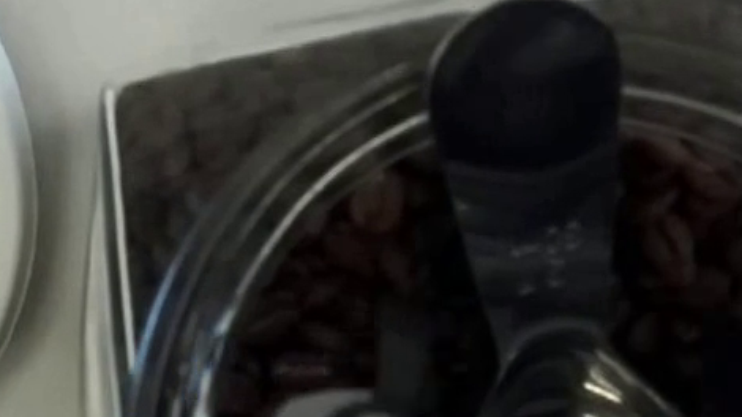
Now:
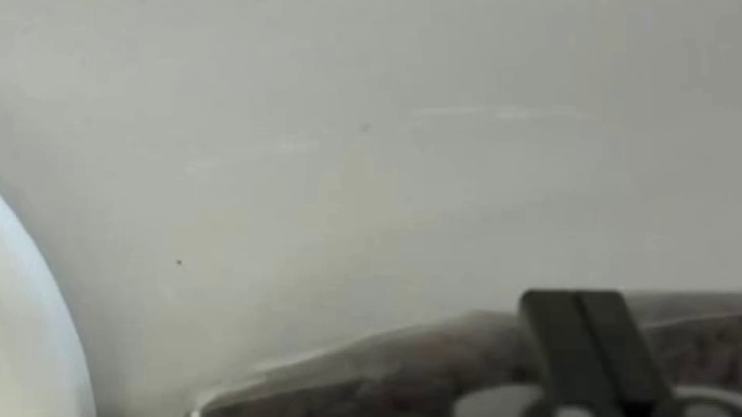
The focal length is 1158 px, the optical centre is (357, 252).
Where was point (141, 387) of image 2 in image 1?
[80, 109]
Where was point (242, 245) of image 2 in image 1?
out of view
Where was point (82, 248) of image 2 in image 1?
out of view
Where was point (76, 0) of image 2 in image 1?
out of view
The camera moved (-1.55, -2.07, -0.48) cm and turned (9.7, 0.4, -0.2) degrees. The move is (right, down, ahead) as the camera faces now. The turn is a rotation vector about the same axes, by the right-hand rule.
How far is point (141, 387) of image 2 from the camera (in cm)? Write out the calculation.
Match in image 1: (80, 109)
Lens distortion: small
Corrected for the turn = (80, 109) rotated by (-9.7, -0.4, 0.2) degrees = (73, 305)
Disparity in y = 305 - 387 = -82 px
Pixels from centre = 305 - 252 = 53 px
Depth = (focal length * move down - pixels from centre * move ahead) / disparity = (1158 * (-2.07) - 53 * (-0.48)) / (-82) = (-2397.06 - (-25.44)) / (-82) = -2371.62 / (-82) = 28.9 cm
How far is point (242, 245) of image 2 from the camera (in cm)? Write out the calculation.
Match in image 1: out of view, so can't triangulate
Depth: about 27.7 cm
